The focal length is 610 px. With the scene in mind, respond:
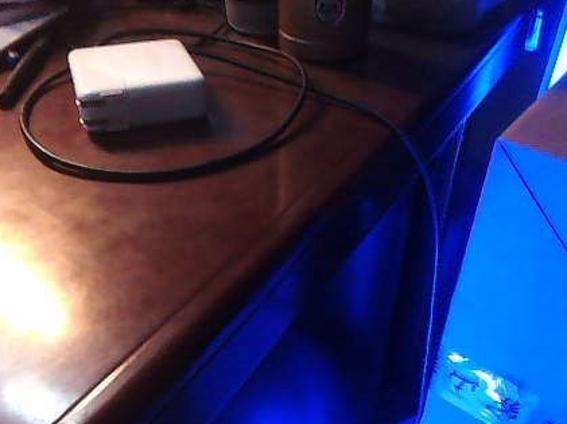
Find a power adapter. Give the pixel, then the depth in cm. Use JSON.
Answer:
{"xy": [139, 84], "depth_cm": 38.7}

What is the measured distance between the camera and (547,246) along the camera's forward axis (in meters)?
0.34

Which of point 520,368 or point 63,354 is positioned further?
point 520,368

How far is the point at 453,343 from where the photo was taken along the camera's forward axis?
412 millimetres

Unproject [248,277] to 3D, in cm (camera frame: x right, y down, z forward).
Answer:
(-1.6, 3.1, 28.6)

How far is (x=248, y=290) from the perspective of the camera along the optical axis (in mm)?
283

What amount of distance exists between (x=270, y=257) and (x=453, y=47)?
1.062 feet

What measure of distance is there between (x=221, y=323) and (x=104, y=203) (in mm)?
106

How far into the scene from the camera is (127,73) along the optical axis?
40.0cm

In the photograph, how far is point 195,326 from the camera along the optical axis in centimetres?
26.0

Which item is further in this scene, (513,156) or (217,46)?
(217,46)

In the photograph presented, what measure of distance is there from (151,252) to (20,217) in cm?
7.7

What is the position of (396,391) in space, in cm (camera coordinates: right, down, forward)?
(18.3, 28.9, 97.8)

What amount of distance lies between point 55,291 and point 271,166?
0.15 meters

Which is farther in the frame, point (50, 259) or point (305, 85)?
point (305, 85)

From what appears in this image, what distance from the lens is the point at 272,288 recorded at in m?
0.30

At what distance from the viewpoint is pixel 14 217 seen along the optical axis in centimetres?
31.8

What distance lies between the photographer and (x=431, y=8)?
54.9 cm
